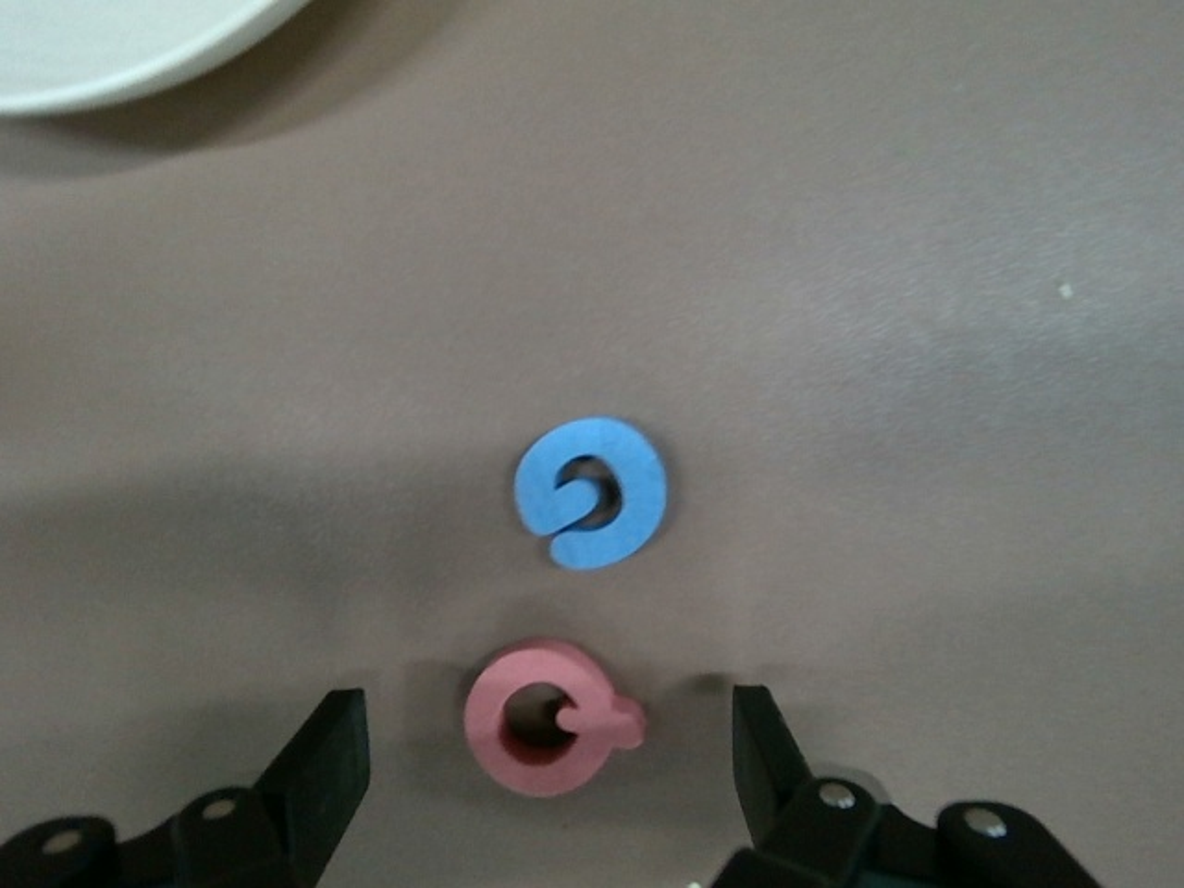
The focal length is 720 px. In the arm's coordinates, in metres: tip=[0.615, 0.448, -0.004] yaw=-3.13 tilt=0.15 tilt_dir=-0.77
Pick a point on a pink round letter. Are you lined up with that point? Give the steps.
Pink round letter: at (524, 746)
Spot straight below the gripper: (549, 707)
Gap right in the picture: about -0.006 m
Gap up in the picture: about -0.008 m
Picture right, in the arm's axes = (cos(yaw), sin(yaw)) = (cos(-3.13), sin(-3.13)) = (-1.000, -0.012)
Picture up, in the arm's axes = (-sin(yaw), cos(yaw)) = (0.012, -1.000)
Move = gap right * picture right + gap up * picture up = -0.006 * (-1.000, -0.012) + (-0.008) * (0.012, -1.000) = (0.006, 0.008) m
New position = tip + move = (0.615, 0.448) + (0.006, 0.008) = (0.621, 0.456) m
Distance to move = sqrt(0.006^2 + 0.008^2) = 0.010 m
Lined up (within 0.02 m)? 0.010 < 0.02, so yes
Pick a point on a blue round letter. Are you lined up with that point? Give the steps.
Blue round letter: at (589, 493)
Spot straight below the gripper: (549, 707)
Gap right in the picture: about 0.011 m
Gap up in the picture: about 0.050 m
Picture right, in the arm's axes = (cos(yaw), sin(yaw)) = (cos(-3.13), sin(-3.13)) = (-1.000, -0.012)
Picture up, in the arm's axes = (-sin(yaw), cos(yaw)) = (0.012, -1.000)
Move = gap right * picture right + gap up * picture up = 0.011 * (-1.000, -0.012) + 0.050 * (0.012, -1.000) = (-0.010, -0.050) m
New position = tip + move = (0.615, 0.448) + (-0.010, -0.050) = (0.605, 0.398) m
Distance to move = sqrt((-0.010)^2 + (-0.050)^2) = 0.051 m
Lined up (within 0.02 m)? 0.051 >= 0.02, so no
